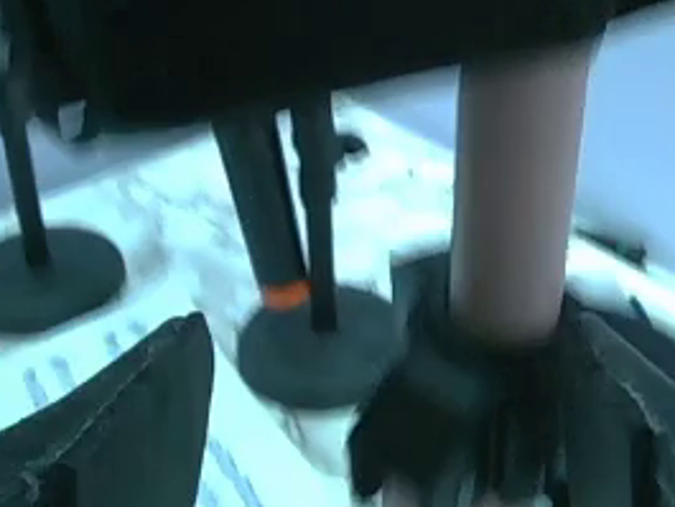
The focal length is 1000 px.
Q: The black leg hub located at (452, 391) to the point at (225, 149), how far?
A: approximately 43.1 centimeters
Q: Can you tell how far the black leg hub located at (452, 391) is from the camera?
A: approximately 14.0 centimeters
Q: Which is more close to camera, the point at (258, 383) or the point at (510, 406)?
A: the point at (510, 406)
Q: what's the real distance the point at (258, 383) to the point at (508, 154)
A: approximately 50.5 centimeters
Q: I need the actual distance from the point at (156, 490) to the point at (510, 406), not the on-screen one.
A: approximately 5.0 centimeters
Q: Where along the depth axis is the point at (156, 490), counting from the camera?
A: approximately 12.3 centimeters
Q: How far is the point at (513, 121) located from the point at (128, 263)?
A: approximately 63.4 centimeters
